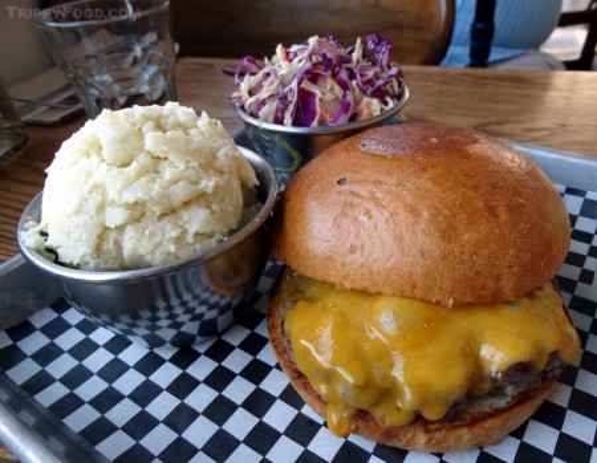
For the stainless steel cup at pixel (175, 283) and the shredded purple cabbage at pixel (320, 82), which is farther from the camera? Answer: the shredded purple cabbage
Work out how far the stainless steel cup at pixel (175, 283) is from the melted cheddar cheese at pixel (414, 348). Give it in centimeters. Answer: 9.1 cm
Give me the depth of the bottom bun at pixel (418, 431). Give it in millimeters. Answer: 265 mm
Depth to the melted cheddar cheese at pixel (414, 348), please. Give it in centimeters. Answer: 26.3 cm
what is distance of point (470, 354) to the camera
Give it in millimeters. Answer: 263 mm
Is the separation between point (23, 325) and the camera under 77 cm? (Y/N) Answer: Y
